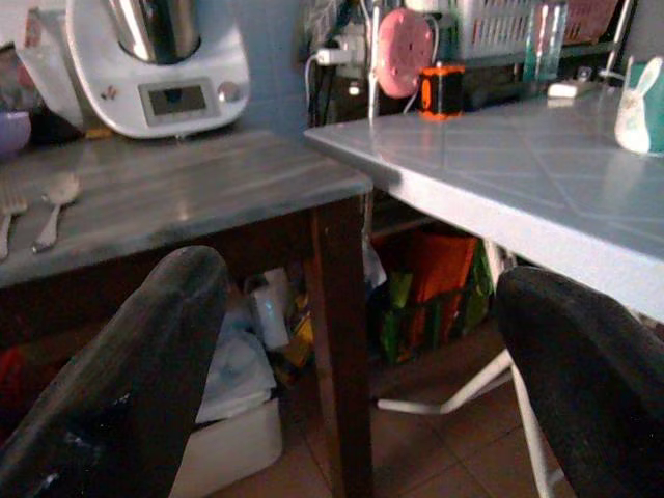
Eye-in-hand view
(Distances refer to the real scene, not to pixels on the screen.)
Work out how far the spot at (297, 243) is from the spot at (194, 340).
42.1 centimeters
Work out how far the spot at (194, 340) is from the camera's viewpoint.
8.0 centimeters
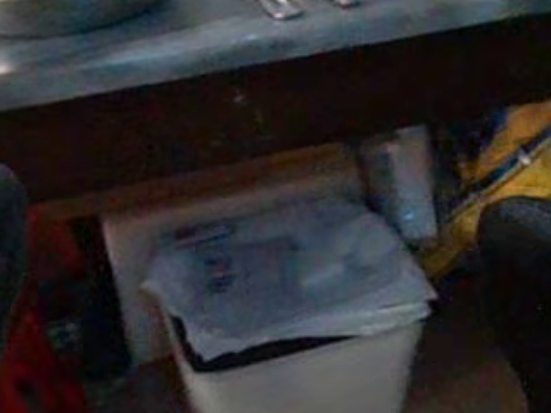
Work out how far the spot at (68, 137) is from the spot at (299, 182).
61.8 centimeters
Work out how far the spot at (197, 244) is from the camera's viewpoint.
93.0 centimeters
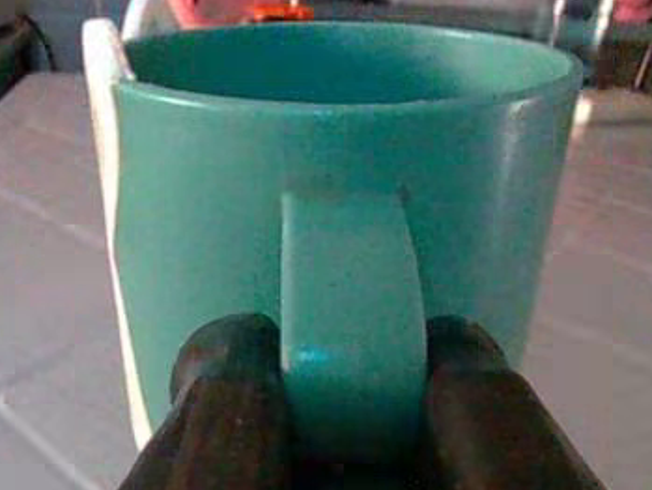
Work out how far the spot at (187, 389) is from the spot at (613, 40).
83.6 centimeters
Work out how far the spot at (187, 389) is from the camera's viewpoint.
7.5 centimeters
